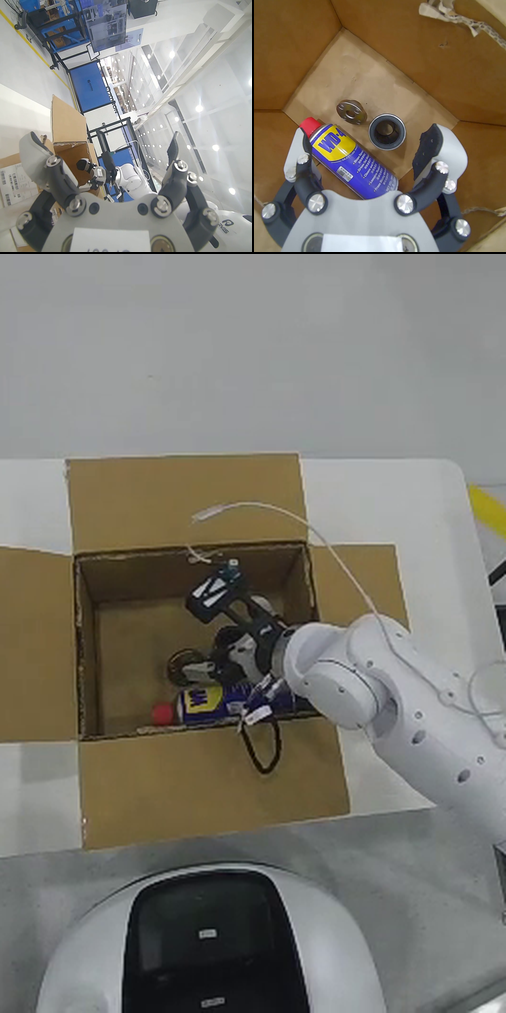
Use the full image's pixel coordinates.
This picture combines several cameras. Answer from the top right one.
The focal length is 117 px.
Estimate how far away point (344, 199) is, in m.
0.061
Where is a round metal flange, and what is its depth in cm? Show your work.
Location: (352, 112)
Endpoints: (340, 102), (365, 122)
Size in the image = √((365 − 340)² + (122 − 102)²) = 32 px
Real size ≈ 5.7 cm
Distance = focal length × real size ÷ size in the image = 117 × 5.7 ÷ 32 = 20.8 cm
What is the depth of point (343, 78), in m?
0.230
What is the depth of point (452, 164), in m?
0.074
